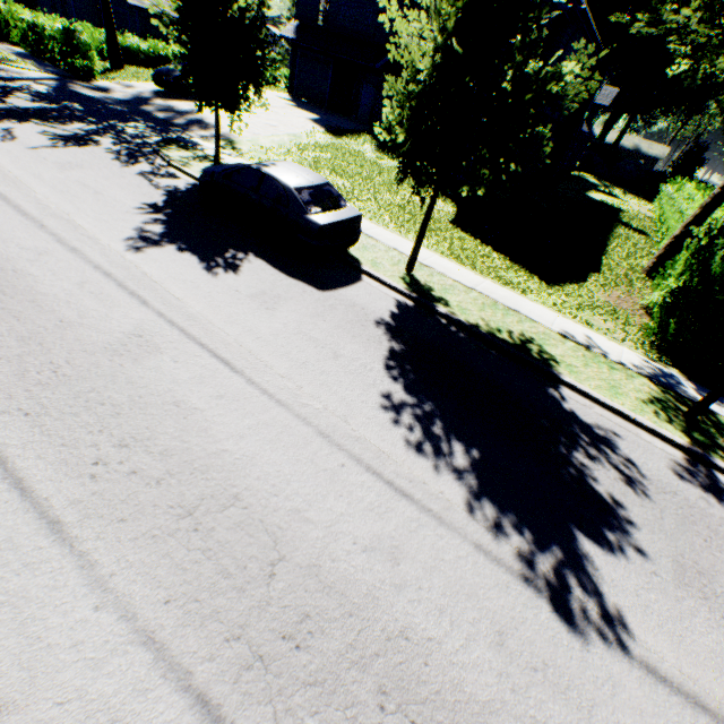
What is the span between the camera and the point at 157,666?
9.54 ft

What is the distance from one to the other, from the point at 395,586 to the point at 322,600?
77cm

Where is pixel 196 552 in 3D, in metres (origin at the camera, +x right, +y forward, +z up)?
(-1.64, 3.59, -1.89)

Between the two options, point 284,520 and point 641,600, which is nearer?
point 284,520

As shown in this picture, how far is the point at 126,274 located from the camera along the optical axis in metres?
6.84

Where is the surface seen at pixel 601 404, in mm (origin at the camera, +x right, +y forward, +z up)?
(4874, 7375, -864)

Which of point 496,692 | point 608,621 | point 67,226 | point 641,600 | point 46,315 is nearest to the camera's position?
point 496,692

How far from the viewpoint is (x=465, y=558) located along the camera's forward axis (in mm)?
4207

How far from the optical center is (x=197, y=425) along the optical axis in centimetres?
469

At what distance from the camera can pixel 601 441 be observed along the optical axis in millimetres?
6488

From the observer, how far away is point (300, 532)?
13.1ft

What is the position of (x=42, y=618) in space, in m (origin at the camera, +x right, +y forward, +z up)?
(-2.62, 2.96, -2.10)

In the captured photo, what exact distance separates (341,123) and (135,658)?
1058 inches

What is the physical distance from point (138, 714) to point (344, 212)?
898 centimetres

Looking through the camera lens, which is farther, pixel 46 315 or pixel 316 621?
pixel 46 315

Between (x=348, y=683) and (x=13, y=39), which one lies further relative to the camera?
(x=13, y=39)

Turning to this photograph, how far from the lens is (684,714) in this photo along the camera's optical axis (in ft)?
11.6

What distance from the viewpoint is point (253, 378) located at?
18.3 feet

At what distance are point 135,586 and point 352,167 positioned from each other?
57.5ft

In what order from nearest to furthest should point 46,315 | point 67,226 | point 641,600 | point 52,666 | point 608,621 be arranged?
point 52,666 → point 608,621 → point 641,600 → point 46,315 → point 67,226

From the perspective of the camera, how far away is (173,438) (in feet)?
14.7

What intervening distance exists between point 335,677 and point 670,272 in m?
15.1

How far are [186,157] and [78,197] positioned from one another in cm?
532
